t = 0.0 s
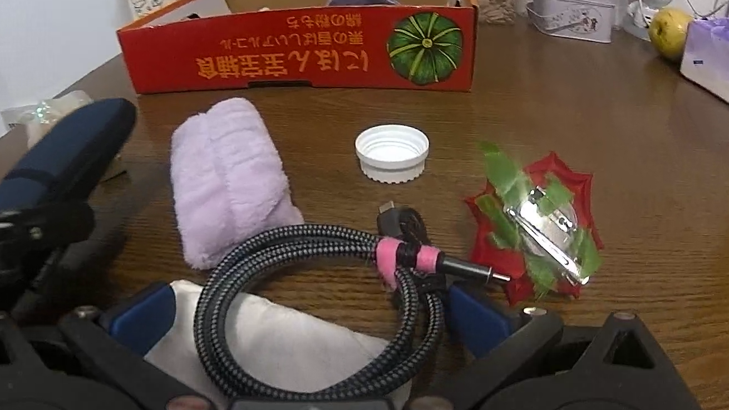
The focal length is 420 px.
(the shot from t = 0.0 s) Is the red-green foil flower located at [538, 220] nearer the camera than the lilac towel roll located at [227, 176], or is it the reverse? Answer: The red-green foil flower.
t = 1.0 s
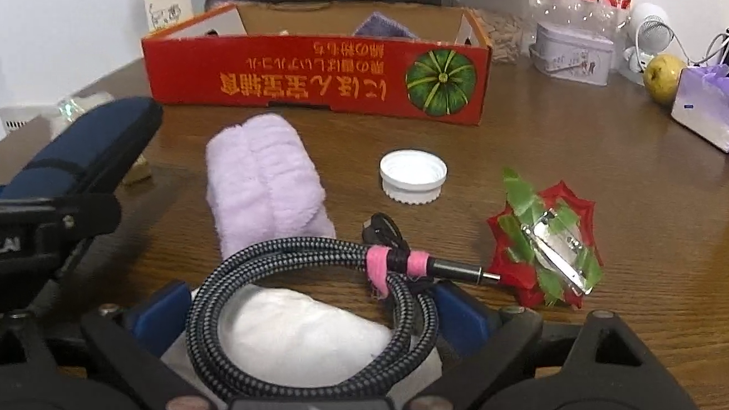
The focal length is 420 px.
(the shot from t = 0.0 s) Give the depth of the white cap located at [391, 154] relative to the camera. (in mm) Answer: 218 mm.
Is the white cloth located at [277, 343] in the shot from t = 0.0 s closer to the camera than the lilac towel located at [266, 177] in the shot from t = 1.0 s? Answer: Yes.
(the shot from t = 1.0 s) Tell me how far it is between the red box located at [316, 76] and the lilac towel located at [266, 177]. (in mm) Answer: 168 mm.
